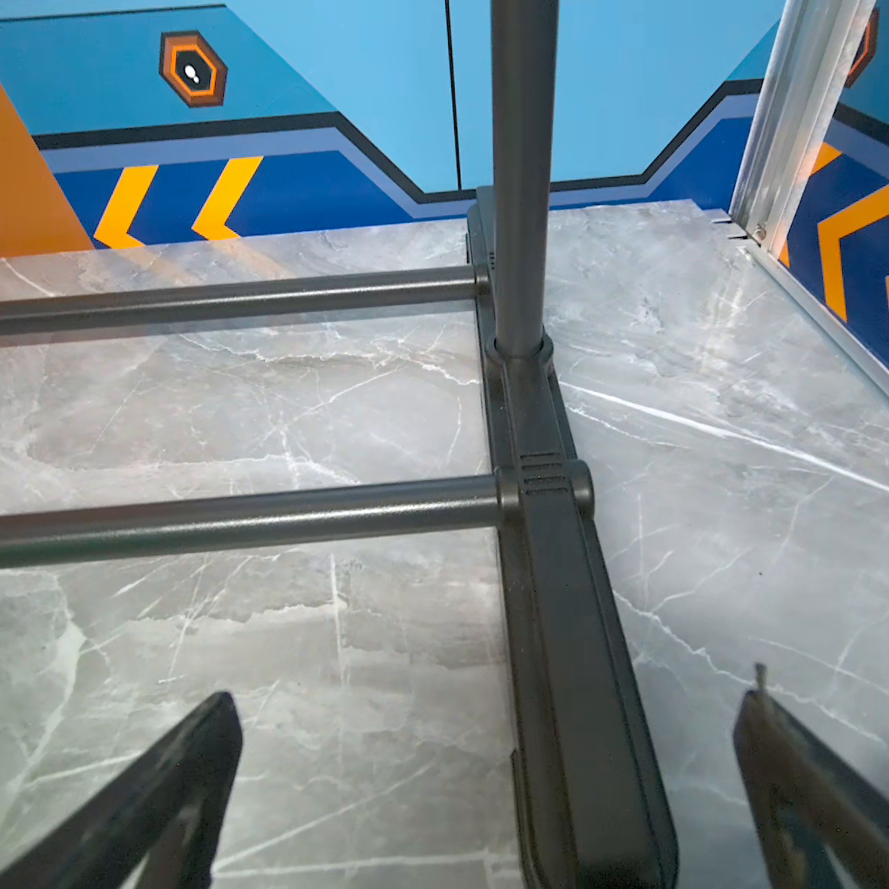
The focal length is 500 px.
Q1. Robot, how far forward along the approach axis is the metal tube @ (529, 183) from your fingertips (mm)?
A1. approx. 143 mm

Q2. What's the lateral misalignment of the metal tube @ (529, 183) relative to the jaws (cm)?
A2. 1.4 cm to the right

